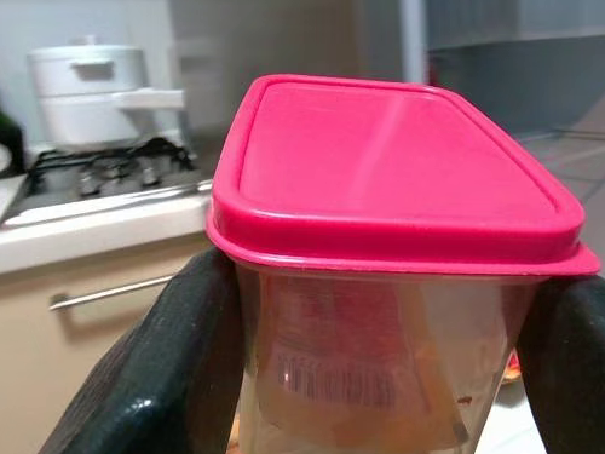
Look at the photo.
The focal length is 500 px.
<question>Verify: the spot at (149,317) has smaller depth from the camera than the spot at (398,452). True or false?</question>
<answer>true</answer>
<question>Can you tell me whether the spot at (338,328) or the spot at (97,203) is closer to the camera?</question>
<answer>Going with the spot at (338,328).</answer>
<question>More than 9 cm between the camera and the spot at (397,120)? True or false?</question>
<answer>true</answer>
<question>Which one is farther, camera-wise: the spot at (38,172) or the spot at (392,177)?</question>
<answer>I'd go with the spot at (38,172).</answer>
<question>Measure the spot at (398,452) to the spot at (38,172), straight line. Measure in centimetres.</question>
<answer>Around 91.8 cm.</answer>
